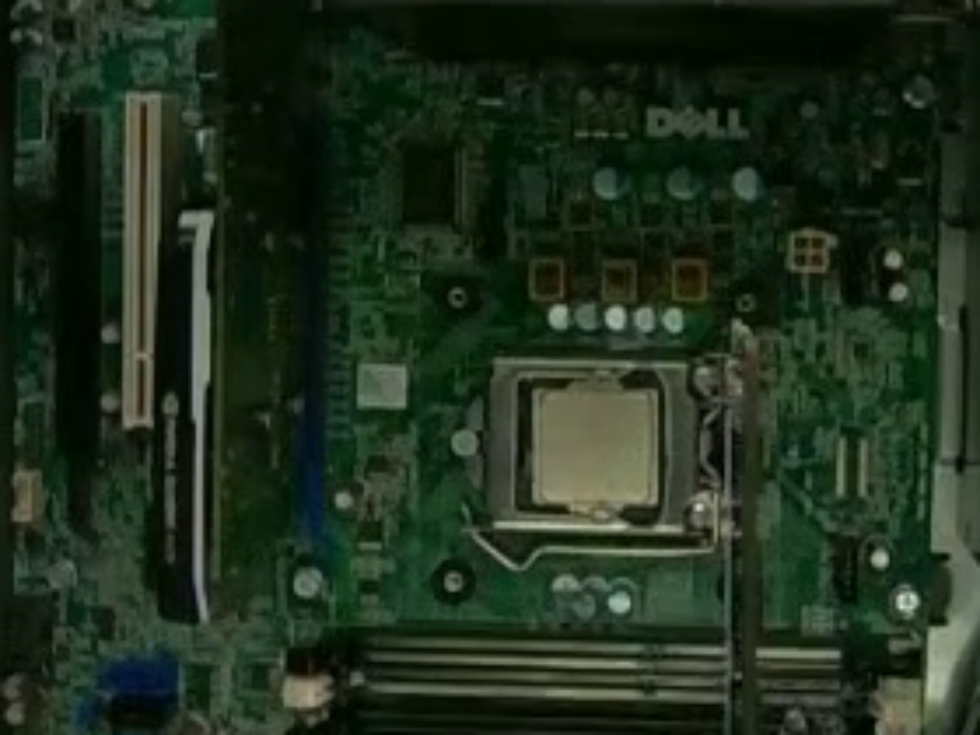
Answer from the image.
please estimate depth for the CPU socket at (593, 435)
Maybe 35.8 cm.
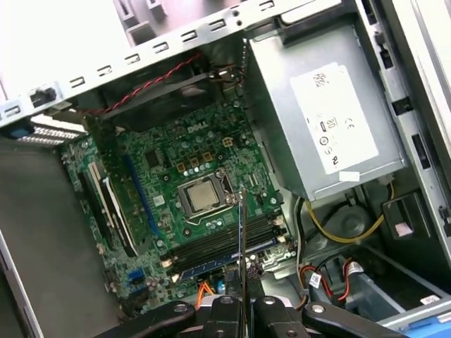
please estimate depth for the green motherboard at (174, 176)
Maybe 36.1 cm.
